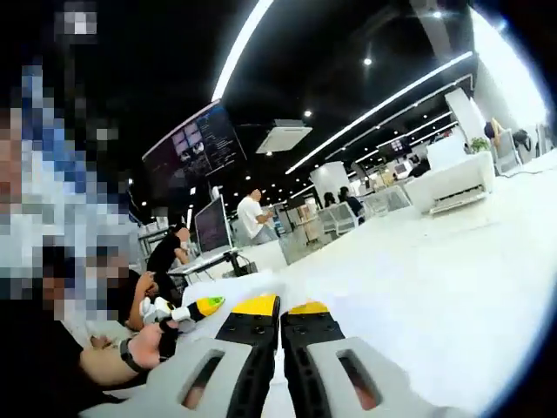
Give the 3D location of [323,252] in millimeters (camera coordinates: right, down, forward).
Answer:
(190, 175, 757)

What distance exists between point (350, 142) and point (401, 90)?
2.387 m

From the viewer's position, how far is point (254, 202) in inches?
96.55

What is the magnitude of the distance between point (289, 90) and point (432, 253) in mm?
2935

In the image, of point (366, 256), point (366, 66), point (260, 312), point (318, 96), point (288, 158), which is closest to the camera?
point (260, 312)

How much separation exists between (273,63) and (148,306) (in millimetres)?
2617

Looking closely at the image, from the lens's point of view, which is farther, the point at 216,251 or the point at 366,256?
the point at 216,251

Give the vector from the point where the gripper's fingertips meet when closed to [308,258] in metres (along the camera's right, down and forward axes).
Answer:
(0.117, 0.145, 0.646)

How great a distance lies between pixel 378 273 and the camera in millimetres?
344

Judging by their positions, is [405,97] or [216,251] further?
[405,97]

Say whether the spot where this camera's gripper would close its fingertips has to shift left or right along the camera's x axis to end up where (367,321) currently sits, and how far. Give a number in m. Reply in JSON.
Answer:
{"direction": "right", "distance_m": 0.115}

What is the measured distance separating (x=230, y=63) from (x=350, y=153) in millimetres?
4490

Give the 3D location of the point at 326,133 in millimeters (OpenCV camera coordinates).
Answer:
(1212, -1985, 4240)

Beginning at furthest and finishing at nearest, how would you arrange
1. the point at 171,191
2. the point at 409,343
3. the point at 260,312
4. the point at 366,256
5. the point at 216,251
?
1. the point at 171,191
2. the point at 216,251
3. the point at 366,256
4. the point at 409,343
5. the point at 260,312

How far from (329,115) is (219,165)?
3.467 metres

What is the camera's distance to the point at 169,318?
23.2 centimetres

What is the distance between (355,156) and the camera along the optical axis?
4960mm

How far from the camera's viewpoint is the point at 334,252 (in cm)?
69.7

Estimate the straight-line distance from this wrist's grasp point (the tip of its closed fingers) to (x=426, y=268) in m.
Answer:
0.294

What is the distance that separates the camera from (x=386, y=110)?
3.629 m

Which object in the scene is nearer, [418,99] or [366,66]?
[366,66]

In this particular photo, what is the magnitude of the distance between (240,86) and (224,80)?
64.3 cm

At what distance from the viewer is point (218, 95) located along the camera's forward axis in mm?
1729

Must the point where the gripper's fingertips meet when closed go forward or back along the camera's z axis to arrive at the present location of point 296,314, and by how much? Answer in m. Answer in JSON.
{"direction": "back", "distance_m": 0.045}

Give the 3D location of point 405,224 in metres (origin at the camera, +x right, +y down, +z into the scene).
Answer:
(0.498, 0.048, 0.600)

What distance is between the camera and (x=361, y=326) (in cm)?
20.0

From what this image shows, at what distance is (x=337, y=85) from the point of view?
8.162 ft
